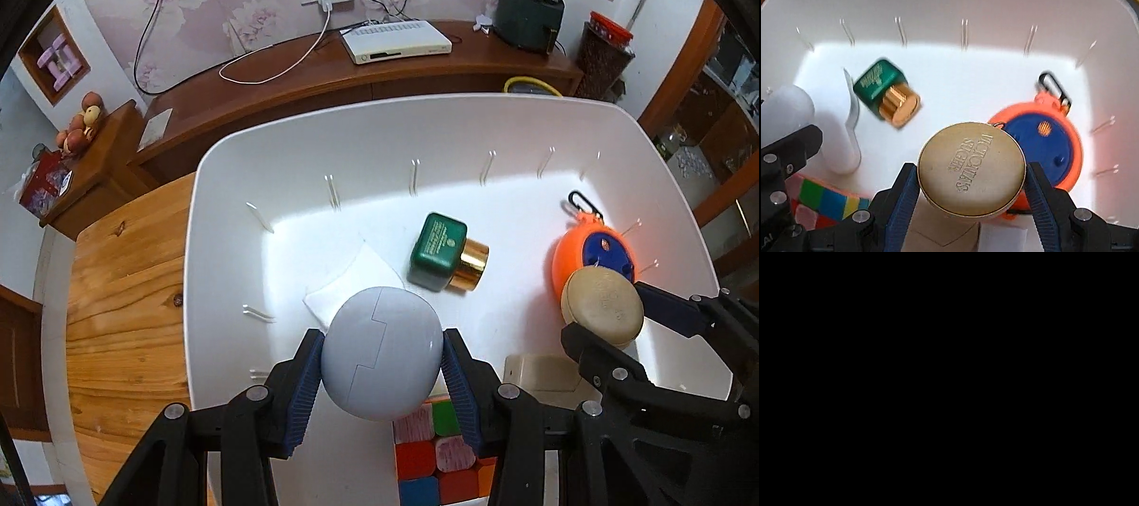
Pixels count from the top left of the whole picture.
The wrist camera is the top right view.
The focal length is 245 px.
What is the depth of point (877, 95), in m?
0.164
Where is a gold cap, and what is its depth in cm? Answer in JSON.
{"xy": [900, 106], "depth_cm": 16.8}
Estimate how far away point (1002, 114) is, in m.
0.163
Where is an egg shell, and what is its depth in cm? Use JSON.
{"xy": [782, 111], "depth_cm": 10.4}
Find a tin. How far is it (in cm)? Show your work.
Location: (971, 174)
Endpoints: (917, 162), (1024, 178)
Apparent size = sqrt((1024 - 917)^2 + (178 - 162)^2) = 108 px
Actual size: about 5.1 cm
Distance from the camera = focal length * actual size / apparent size = 245 * 5.1 / 108 = 11.6 cm
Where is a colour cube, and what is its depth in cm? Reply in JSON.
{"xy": [827, 202], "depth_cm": 11.6}
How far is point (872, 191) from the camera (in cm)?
17.1
